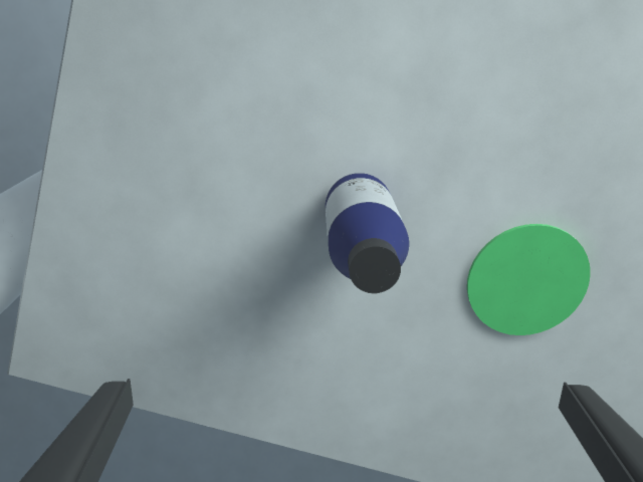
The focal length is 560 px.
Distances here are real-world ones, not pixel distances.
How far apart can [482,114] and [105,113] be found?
0.898ft

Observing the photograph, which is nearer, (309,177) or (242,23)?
(242,23)

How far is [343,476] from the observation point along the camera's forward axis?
1622 millimetres

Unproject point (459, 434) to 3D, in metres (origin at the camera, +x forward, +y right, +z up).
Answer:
(0.521, 0.128, -0.179)

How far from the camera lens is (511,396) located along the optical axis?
0.506m

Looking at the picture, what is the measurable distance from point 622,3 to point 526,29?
0.066m

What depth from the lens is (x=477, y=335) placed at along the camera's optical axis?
0.482 meters

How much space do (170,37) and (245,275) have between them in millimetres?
187

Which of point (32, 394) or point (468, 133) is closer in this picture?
point (468, 133)

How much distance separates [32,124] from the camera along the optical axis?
4.043 ft

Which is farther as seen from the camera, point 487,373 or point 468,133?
point 487,373

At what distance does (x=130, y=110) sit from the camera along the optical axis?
1.332 ft

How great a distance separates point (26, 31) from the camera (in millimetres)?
1162

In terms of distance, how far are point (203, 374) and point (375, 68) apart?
11.49 inches

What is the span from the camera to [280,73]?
0.398 metres

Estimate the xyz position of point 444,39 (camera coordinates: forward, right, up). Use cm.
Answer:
(39.2, 8.6, 14.0)

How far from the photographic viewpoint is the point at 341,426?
51.5cm
